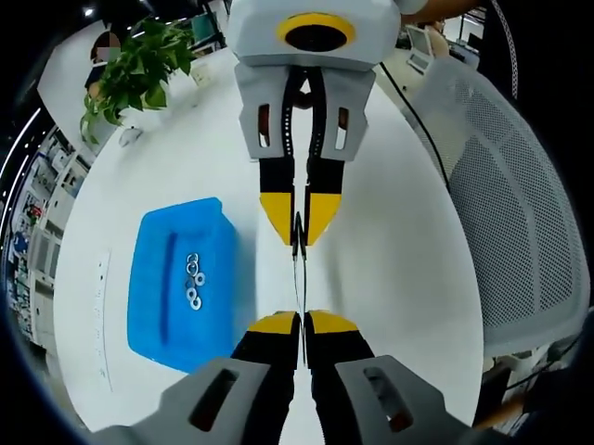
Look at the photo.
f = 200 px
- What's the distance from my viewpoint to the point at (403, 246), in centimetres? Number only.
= 18.8
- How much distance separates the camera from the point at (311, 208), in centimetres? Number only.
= 12.9
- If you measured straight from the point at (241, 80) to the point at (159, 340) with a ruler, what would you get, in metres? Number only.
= 0.272
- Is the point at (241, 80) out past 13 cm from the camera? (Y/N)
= N.
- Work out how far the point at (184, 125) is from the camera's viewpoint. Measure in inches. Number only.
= 14.7
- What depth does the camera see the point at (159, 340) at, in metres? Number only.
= 0.156
